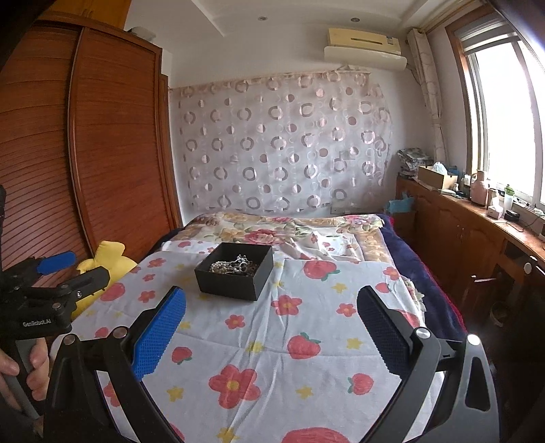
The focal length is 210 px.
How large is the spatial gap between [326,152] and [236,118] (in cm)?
99.8

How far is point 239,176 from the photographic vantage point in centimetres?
217.9

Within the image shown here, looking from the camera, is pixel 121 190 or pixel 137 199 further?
pixel 137 199

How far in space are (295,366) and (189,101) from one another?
2498 mm

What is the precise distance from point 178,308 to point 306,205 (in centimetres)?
217.8

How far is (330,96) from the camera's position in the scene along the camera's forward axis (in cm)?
173.0

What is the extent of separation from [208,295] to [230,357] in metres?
0.161

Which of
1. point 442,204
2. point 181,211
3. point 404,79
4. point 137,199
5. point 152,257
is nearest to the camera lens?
point 152,257

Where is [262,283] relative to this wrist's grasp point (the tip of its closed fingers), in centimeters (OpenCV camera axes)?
(-1.9, 6.8, 27.5)

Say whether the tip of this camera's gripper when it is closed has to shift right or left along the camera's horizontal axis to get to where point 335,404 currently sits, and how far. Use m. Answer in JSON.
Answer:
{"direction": "right", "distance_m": 0.075}

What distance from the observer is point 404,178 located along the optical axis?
178.9 centimetres

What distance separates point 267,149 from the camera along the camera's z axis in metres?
2.034

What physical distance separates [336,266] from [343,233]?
2.800 ft

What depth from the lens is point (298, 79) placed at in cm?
170.6

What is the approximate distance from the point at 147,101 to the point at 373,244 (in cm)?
164.0

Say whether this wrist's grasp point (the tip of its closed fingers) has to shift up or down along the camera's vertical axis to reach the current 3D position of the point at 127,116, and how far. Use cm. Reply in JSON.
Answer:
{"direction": "up", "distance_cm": 67.9}

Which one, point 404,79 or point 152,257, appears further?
point 404,79

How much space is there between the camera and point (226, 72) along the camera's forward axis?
175.3cm

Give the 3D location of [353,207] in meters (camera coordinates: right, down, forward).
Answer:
(0.874, -0.239, 2.128)

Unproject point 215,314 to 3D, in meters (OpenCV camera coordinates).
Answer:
(-0.102, 0.152, 0.348)

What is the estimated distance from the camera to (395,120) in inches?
67.32

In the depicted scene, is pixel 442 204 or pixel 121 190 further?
pixel 442 204

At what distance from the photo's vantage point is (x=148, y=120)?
41.01 inches

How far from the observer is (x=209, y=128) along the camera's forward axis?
200.4 cm

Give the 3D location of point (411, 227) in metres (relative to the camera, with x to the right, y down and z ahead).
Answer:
(1.284, -0.027, 1.617)

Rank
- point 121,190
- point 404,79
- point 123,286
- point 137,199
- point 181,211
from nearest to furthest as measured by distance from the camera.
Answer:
point 123,286 < point 121,190 < point 137,199 < point 404,79 < point 181,211

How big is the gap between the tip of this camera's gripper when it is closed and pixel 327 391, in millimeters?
193
